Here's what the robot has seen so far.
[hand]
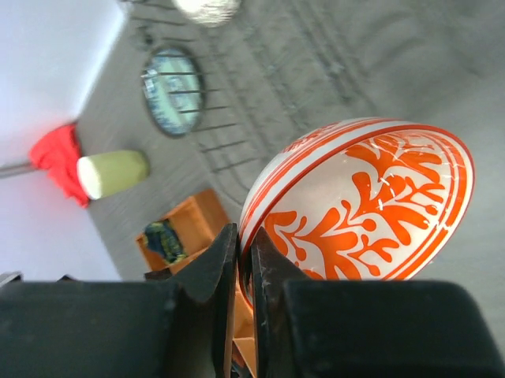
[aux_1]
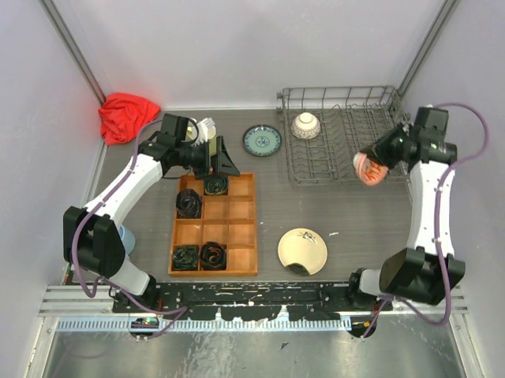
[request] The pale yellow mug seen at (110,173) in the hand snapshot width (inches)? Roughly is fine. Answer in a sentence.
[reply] The pale yellow mug seen at (110,173) in the hand snapshot measures 3 in across.
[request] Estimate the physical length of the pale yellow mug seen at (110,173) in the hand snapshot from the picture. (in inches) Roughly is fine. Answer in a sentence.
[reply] End to end, the pale yellow mug seen at (110,173) in the hand snapshot spans about 5 in.
